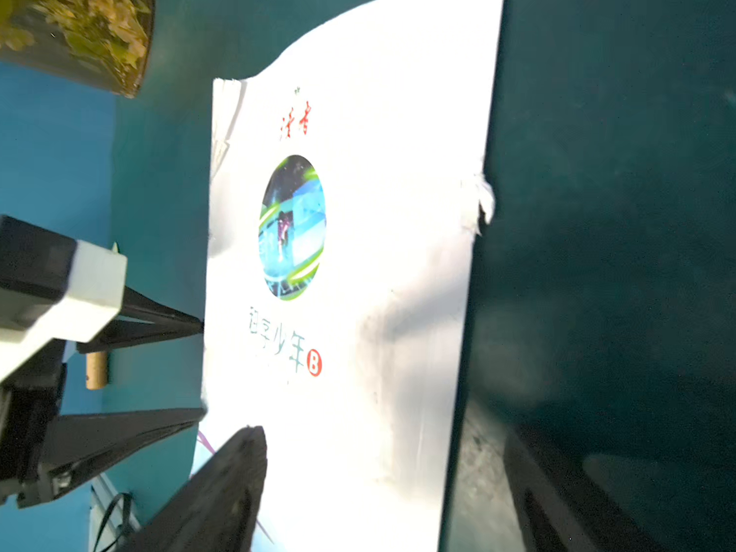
Looking at the spot at <466, 303> and the spot at <345, 380>, the one further back is the spot at <345, 380>.
A straight line from the spot at <466, 303> to the spot at <439, 160> would be 4.8 centimetres long.
In camera coordinates, the spot at <138, 426> has a depth of 21.9 centimetres.
From the viewpoint of this photo, the spot at <112, 364> is 48.3 centimetres away.
Out of the spot at <92, 190> and the spot at <439, 160>, the one further from the camera is the spot at <92, 190>.
